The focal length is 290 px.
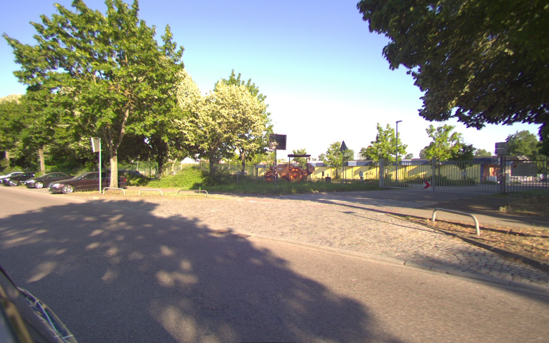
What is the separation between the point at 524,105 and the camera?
12.6 m

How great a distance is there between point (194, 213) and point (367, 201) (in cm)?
813

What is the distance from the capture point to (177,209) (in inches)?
475

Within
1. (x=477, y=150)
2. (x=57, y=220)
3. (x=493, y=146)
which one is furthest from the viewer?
(x=477, y=150)

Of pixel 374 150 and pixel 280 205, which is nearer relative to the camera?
pixel 280 205

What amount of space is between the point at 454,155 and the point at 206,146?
32.2 m

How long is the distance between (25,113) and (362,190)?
3075 cm

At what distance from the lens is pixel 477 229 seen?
675cm

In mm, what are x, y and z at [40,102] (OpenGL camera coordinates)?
(-12437, 3585, -15455)

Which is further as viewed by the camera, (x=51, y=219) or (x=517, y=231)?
(x=51, y=219)

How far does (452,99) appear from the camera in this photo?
1035cm

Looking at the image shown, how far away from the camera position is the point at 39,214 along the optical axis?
35.2ft

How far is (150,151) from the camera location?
30.6 metres

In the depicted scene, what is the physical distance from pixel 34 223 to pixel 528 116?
22.7 meters

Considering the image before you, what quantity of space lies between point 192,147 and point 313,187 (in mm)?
11301

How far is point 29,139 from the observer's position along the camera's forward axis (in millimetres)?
27034

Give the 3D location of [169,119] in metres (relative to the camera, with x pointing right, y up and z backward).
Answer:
(-6.64, 3.25, -18.75)

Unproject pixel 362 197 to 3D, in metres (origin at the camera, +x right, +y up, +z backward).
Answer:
(5.24, -1.47, -16.21)

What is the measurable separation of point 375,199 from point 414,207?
380 centimetres

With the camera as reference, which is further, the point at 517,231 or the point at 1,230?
the point at 1,230

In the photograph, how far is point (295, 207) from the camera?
11.8 metres

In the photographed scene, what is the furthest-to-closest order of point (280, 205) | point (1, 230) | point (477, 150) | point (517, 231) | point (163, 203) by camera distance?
point (477, 150)
point (163, 203)
point (280, 205)
point (1, 230)
point (517, 231)

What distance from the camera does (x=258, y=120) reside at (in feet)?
85.6
